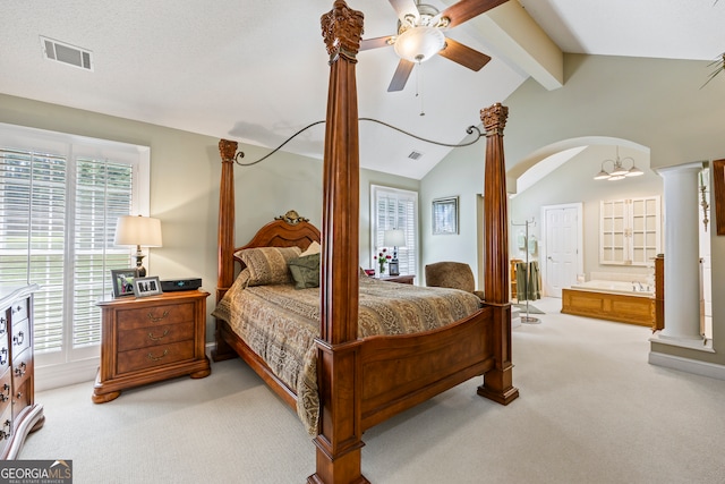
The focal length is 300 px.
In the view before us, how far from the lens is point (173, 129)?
3.28m

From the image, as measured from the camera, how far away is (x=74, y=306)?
2787 millimetres

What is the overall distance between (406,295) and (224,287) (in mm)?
2115

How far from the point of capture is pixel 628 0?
2395mm

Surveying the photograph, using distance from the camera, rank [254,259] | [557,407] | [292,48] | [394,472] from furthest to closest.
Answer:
[254,259]
[292,48]
[557,407]
[394,472]

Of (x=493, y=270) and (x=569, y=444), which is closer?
(x=569, y=444)

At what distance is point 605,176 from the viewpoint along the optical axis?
5.36 meters

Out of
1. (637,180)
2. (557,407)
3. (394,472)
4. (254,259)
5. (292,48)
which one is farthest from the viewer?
(637,180)

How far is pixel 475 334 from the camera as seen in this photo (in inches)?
91.1

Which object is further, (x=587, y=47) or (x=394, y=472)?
(x=587, y=47)

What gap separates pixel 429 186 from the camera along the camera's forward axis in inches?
219

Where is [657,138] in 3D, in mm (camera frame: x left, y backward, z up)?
(-3098, -3135, 1082)

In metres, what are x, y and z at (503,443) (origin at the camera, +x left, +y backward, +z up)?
(-0.90, -1.90, -1.28)

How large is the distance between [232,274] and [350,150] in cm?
255

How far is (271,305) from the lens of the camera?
2385 mm

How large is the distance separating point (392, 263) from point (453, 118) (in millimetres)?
2383

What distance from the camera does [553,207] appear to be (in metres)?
7.30

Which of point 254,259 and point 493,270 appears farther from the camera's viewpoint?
point 254,259

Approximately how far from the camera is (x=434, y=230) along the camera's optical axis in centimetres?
546

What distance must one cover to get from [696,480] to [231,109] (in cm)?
452

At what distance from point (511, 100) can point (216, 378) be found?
5.15m

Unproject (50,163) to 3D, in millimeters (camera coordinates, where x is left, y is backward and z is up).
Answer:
(2821, -2699, 707)

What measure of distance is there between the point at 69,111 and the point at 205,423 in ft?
9.87
